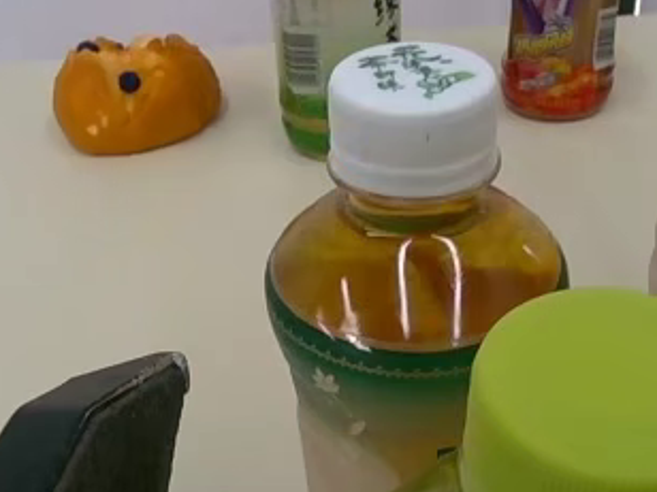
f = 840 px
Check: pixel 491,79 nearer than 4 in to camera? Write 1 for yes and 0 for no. 0
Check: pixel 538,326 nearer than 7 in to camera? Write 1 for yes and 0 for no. 1
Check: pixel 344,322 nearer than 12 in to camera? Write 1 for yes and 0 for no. 1
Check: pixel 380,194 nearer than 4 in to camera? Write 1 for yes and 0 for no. 0
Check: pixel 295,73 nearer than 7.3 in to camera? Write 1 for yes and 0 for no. 0
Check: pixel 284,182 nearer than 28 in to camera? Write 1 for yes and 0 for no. 1
